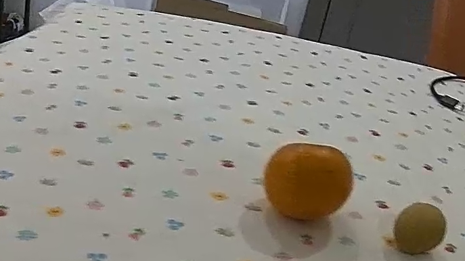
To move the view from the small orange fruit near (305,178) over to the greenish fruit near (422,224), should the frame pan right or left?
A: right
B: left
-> A
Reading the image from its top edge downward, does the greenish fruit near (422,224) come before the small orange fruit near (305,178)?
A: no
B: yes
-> A
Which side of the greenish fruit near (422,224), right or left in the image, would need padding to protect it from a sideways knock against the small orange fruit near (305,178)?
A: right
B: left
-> B
